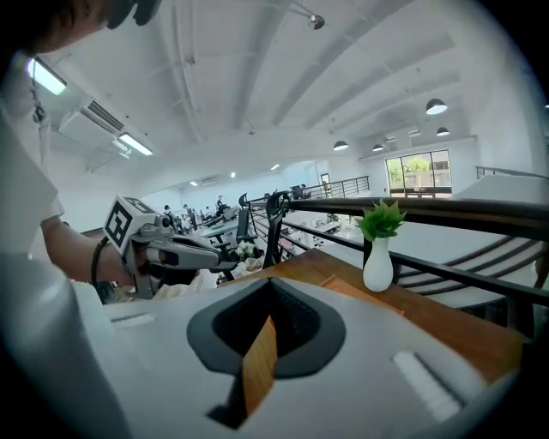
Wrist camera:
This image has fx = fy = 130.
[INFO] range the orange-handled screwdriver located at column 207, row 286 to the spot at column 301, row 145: orange-handled screwdriver not found
